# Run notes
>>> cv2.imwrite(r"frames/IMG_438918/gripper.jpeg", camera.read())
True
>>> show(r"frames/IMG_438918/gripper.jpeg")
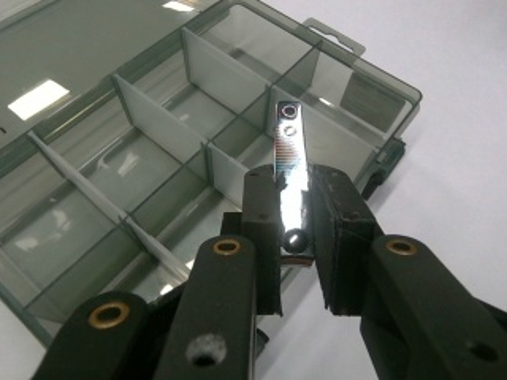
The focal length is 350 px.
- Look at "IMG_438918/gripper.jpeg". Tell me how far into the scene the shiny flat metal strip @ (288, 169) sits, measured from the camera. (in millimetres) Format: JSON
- {"estimate_mm": 106}
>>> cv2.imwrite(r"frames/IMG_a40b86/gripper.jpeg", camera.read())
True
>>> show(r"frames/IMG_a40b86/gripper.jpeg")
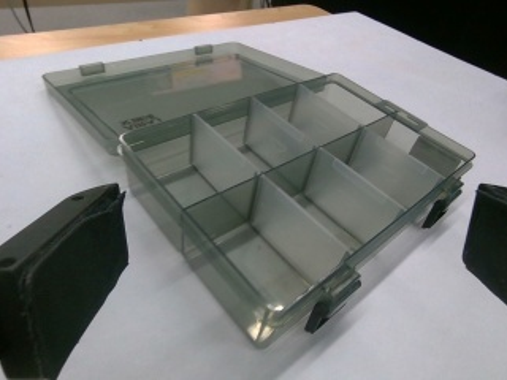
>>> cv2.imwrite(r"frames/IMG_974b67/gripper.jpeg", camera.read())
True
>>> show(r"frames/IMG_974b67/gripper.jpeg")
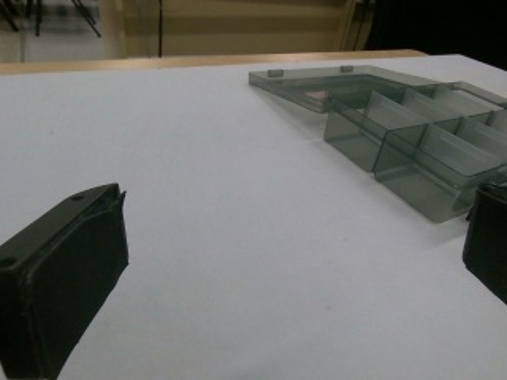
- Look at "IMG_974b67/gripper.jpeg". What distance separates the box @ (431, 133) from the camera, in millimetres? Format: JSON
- {"estimate_mm": 267}
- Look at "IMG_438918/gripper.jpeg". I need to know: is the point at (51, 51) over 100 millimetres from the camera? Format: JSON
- {"estimate": true}
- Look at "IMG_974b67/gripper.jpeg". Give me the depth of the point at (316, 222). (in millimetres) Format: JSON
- {"estimate_mm": 221}
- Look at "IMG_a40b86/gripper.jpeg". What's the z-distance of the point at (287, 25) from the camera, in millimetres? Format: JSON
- {"estimate_mm": 487}
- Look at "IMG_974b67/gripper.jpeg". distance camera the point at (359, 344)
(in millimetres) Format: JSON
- {"estimate_mm": 157}
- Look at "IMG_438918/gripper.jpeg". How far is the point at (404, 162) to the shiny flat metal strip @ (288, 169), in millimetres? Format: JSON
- {"estimate_mm": 132}
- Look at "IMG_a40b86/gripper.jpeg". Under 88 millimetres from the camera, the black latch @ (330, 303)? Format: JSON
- {"estimate": false}
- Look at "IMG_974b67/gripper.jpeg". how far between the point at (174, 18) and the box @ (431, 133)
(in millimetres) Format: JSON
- {"estimate_mm": 1434}
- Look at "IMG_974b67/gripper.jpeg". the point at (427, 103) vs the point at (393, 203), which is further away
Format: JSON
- {"estimate": "point at (427, 103)"}
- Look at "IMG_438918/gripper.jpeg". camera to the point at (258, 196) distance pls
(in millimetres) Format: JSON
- {"estimate_mm": 91}
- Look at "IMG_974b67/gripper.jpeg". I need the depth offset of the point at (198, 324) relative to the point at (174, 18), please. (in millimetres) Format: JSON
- {"estimate_mm": -1284}
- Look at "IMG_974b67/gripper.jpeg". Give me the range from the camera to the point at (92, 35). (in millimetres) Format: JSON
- {"estimate_mm": 2690}
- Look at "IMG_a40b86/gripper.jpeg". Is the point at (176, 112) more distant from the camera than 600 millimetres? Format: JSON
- {"estimate": false}
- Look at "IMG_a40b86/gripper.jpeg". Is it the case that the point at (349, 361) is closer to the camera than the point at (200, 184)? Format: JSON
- {"estimate": true}
